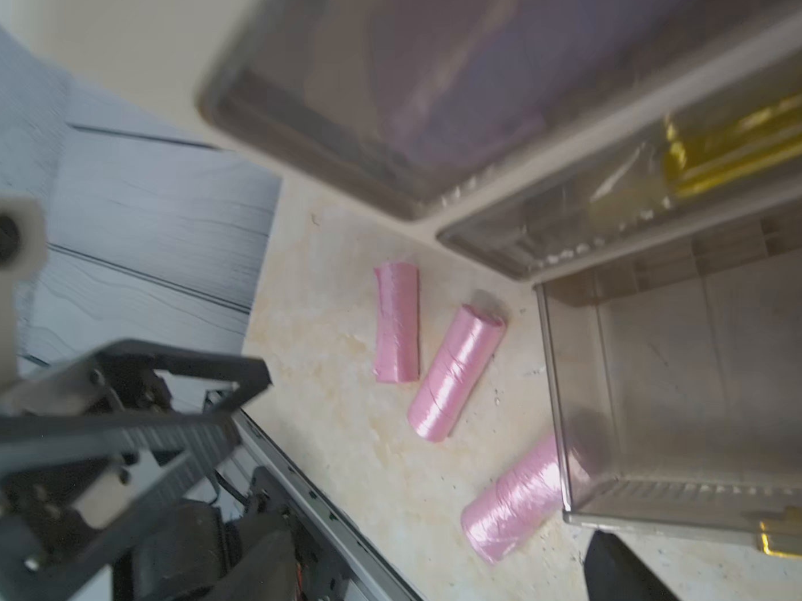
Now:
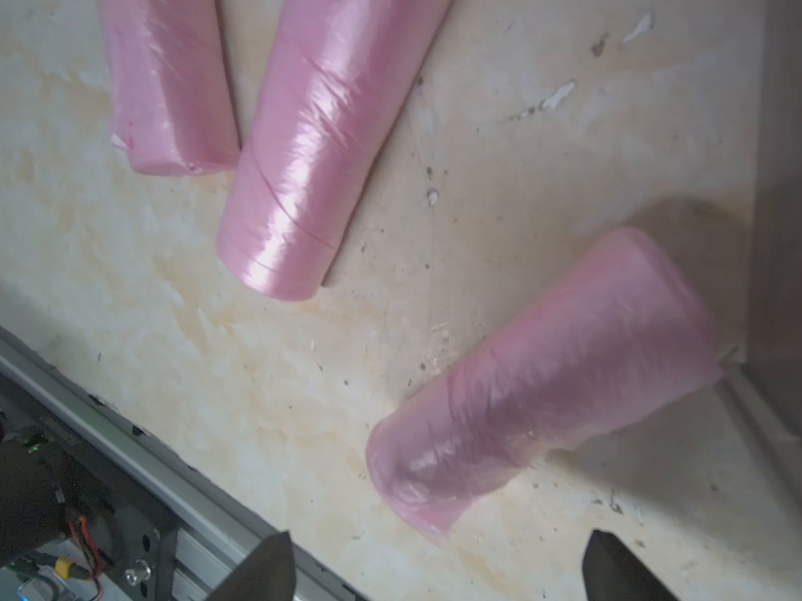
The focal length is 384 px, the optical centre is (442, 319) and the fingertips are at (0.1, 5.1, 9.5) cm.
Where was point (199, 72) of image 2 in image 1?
[409, 346]
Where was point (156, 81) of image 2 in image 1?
[395, 352]
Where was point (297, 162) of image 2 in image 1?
[444, 388]
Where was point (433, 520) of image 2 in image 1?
[490, 552]
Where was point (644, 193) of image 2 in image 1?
[578, 407]
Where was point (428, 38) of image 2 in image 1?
[494, 345]
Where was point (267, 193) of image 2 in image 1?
[431, 398]
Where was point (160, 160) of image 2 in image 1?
[390, 379]
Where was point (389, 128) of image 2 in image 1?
[480, 373]
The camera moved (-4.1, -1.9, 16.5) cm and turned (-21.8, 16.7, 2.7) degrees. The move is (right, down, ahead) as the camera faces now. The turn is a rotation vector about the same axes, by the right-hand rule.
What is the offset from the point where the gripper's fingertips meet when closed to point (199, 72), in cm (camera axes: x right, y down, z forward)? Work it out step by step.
Same point in image 1: (409, 346)
Lens distortion: small, but non-square pixels can throw off triangulation
Estimated depth ≈ 12.3 cm
Right of the camera ≈ -7.8 cm
Down from the camera ≈ -7.4 cm
Offset = (right, down, depth) − fingertips = (-7.8, -7.4, 12.3) − (0.1, 5.1, 9.5) = (-7.9, -12.5, 2.8) cm
Would the fingertips close on that exact spot? no
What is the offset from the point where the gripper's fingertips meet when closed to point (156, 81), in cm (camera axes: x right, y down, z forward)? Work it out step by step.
Same point in image 1: (395, 352)
Lens distortion: small, but non-square pixels can throw off triangulation
Estimated depth ≈ 12.1 cm
Right of the camera ≈ -9.0 cm
Down from the camera ≈ -7.0 cm
Offset = (right, down, depth) − fingertips = (-9.0, -7.0, 12.1) − (0.1, 5.1, 9.5) = (-9.1, -12.1, 2.6) cm
Would the fingertips close on that exact spot? no
